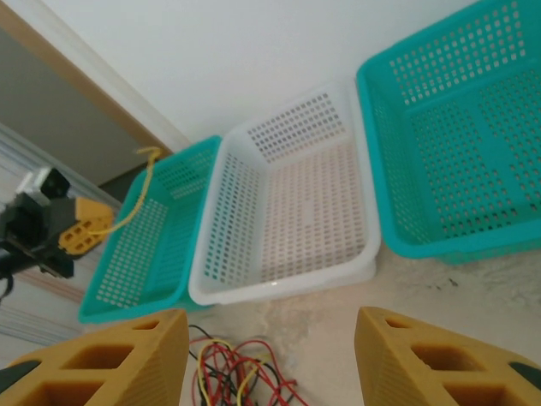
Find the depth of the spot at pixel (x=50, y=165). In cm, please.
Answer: Around 82.2 centimeters.
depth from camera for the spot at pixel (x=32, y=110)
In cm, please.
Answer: I'd estimate 272.8 centimeters.
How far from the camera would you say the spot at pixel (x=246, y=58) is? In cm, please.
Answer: The camera is 64.2 centimeters from the spot at pixel (x=246, y=58).
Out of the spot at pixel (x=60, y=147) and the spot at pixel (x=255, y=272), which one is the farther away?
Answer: Farther: the spot at pixel (x=60, y=147)
